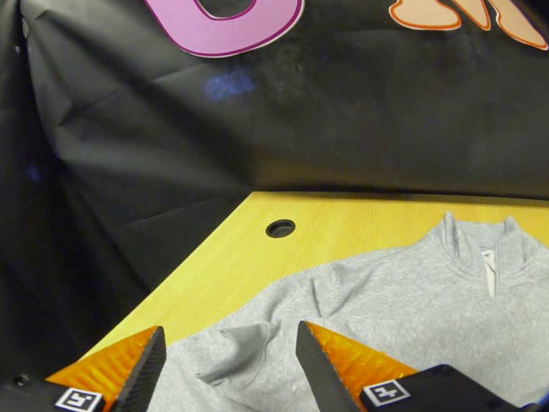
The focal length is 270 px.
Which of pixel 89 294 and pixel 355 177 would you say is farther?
pixel 89 294

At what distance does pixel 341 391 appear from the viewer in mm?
76

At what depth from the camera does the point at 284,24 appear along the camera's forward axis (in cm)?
31.8

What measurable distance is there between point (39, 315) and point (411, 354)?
0.807 metres

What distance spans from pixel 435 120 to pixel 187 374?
1.714 feet

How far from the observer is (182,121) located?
45.9 cm

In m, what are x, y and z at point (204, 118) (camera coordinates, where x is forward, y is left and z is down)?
(0.454, 0.123, -0.183)

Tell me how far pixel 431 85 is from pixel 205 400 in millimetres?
550

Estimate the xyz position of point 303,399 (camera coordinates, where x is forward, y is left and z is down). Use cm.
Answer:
(18.1, -3.6, 19.4)

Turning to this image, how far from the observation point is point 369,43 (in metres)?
0.313

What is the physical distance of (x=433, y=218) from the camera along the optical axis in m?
0.398

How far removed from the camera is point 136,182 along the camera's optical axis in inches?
21.15

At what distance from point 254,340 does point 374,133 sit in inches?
15.08

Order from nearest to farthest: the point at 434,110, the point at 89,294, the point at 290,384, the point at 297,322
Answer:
the point at 290,384 < the point at 297,322 < the point at 434,110 < the point at 89,294

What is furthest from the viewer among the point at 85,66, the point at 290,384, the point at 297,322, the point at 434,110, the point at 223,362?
the point at 85,66

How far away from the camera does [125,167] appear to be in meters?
0.523

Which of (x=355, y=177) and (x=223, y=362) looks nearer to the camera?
(x=223, y=362)

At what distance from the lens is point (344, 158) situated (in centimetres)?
45.4

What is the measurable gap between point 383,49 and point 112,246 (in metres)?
0.795

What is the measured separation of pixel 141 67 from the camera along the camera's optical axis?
39.4 cm

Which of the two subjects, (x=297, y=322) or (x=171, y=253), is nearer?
(x=297, y=322)

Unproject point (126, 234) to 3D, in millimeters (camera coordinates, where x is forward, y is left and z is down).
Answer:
(598, 373, 79)

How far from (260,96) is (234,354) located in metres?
0.436
